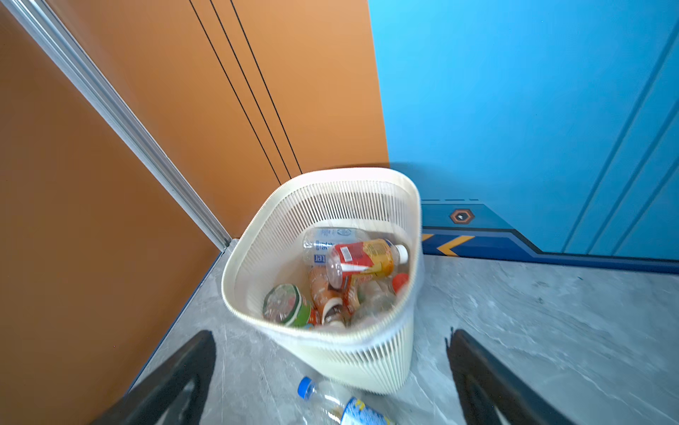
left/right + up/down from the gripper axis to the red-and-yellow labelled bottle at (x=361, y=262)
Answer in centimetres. It's 5.1 centimetres to the right and 15.5 centimetres down.
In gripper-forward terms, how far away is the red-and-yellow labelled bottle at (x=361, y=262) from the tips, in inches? The red-and-yellow labelled bottle at (x=361, y=262): 9.2 inches.
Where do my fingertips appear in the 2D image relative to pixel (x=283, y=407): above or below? In the 2D image, the fingertips are above pixel (x=283, y=407).
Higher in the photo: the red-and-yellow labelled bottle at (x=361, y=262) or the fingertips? In the photo, the red-and-yellow labelled bottle at (x=361, y=262) appears higher than the fingertips.
